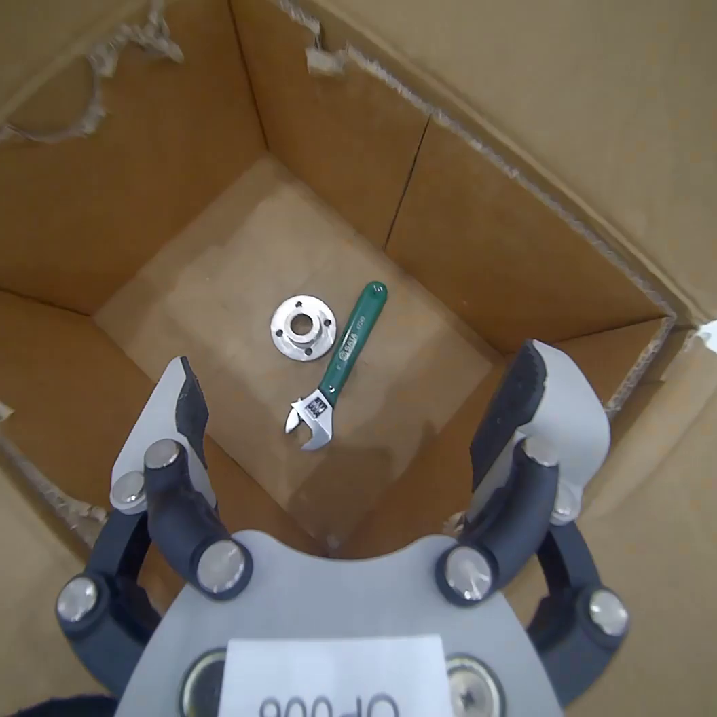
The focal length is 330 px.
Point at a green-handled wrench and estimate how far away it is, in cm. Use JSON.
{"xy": [339, 364], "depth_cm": 27.7}
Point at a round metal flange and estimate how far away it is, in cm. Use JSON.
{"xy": [303, 327], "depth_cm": 28.7}
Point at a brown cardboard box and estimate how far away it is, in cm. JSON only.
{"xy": [507, 237], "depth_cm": 16.7}
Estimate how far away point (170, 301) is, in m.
0.288
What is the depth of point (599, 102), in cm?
10.8
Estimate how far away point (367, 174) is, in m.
0.220
